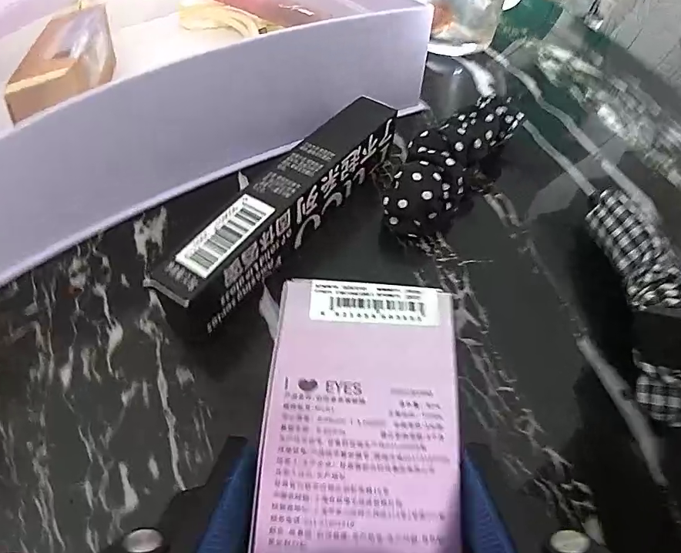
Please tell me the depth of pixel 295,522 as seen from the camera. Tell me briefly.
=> The camera is separated from pixel 295,522 by 9.8 cm.
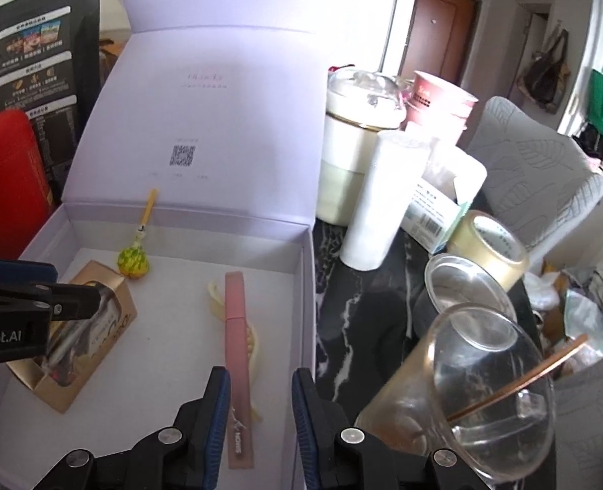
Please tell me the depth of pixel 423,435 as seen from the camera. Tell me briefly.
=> The camera is separated from pixel 423,435 by 9.7 cm.
